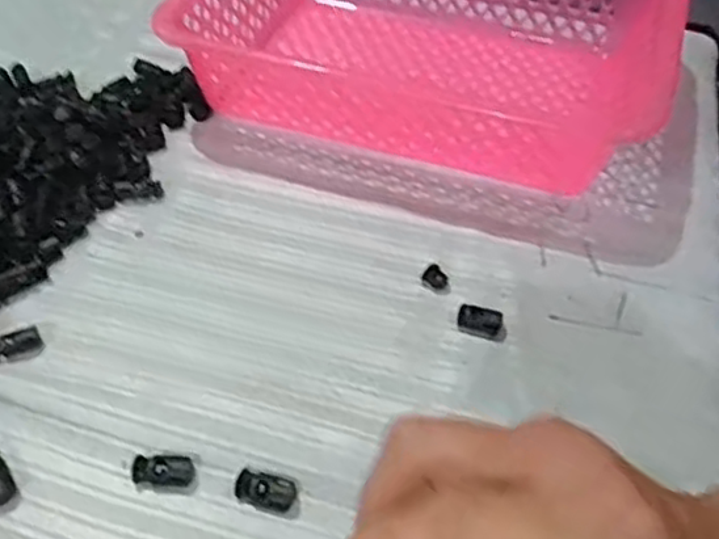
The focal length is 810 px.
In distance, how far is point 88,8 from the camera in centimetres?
60.6

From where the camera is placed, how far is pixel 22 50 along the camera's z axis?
22.37 inches

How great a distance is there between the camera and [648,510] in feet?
0.647

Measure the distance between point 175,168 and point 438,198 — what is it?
0.534ft

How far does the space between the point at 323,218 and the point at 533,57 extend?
0.653ft

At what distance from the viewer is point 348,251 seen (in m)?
0.458

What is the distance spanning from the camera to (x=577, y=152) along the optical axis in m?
0.504

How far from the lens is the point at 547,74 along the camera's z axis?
54.0 centimetres

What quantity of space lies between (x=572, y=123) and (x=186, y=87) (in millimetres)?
253

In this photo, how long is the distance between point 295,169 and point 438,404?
0.180m

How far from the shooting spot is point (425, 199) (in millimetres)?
482

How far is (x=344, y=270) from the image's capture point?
44.9cm

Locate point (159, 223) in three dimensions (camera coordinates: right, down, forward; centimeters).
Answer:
(-11.7, -2.7, 46.7)

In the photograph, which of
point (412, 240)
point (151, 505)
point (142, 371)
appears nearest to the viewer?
point (151, 505)

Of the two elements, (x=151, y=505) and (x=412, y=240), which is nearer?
(x=151, y=505)

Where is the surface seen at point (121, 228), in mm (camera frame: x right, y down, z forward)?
(-138, -24, 462)

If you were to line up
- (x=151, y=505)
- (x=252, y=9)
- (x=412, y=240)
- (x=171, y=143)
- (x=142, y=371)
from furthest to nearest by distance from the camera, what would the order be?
(x=252, y=9), (x=171, y=143), (x=412, y=240), (x=142, y=371), (x=151, y=505)

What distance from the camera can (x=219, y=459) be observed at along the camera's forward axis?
0.374 metres

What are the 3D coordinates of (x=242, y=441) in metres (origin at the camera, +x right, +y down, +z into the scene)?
(-0.055, 0.079, 0.377)

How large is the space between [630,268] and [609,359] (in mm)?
59

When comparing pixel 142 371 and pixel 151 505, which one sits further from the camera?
pixel 142 371

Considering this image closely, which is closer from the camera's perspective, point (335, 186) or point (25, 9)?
point (335, 186)

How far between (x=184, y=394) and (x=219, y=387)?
1.7 centimetres
